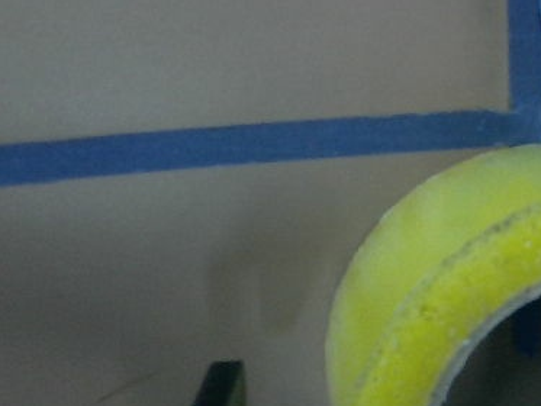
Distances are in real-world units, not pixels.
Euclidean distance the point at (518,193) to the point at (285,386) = 3.4 in
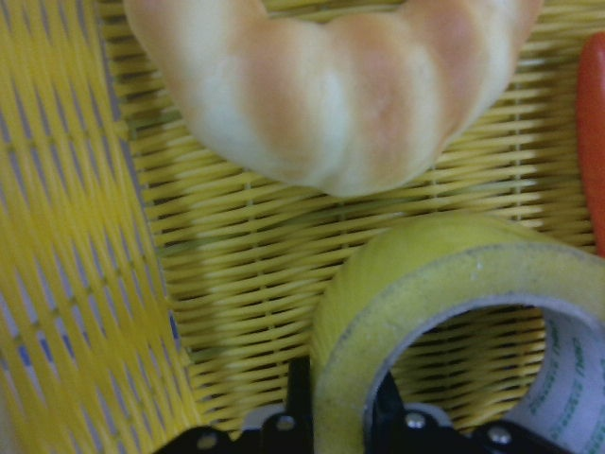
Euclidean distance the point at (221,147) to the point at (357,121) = 1.5 in
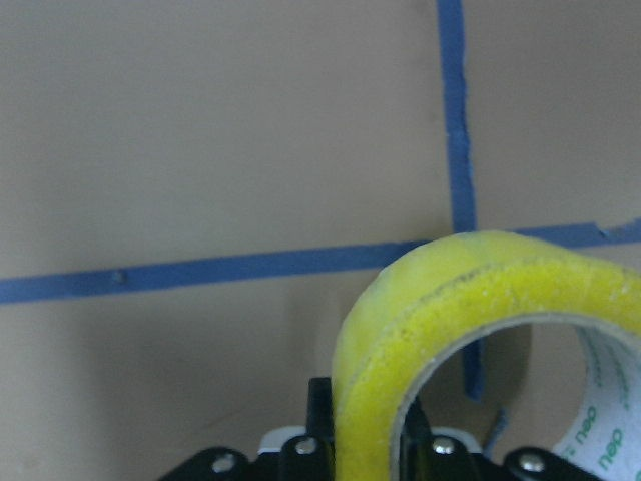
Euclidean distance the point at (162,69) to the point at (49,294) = 3.9 in
